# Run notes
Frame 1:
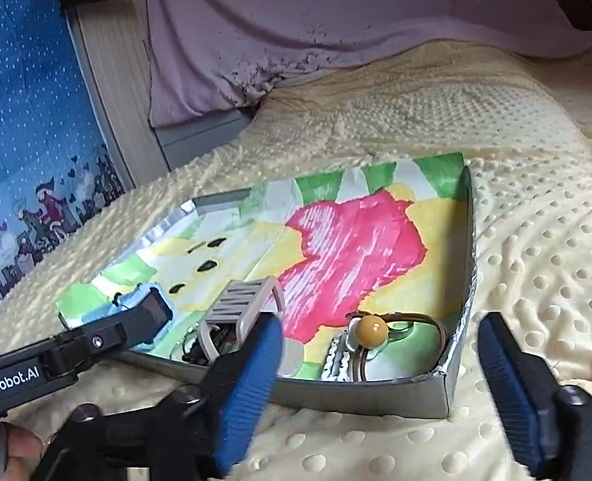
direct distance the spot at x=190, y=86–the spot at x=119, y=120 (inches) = 13
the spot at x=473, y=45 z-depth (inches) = 37
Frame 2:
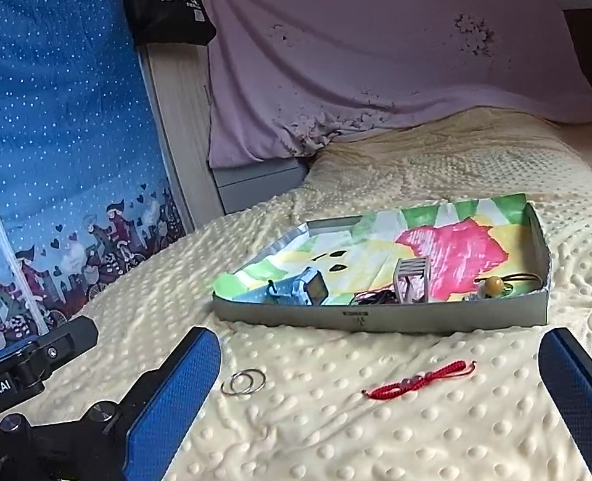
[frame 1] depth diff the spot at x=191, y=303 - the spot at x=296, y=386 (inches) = 6
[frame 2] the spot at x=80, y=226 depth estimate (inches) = 39
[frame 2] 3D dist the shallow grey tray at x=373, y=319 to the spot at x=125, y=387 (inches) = 10
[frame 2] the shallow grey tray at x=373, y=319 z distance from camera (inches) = 13
